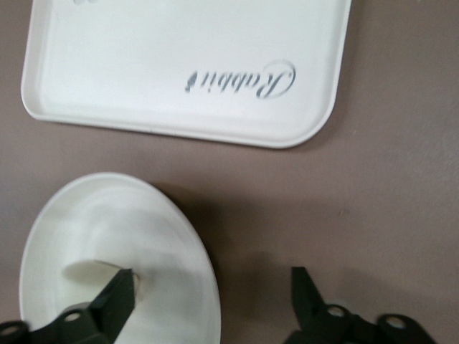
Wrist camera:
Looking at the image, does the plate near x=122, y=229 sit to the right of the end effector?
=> nope
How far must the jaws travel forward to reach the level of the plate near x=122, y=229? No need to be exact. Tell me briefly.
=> The approach depth from the fingertips to the plate near x=122, y=229 is about 6 centimetres.
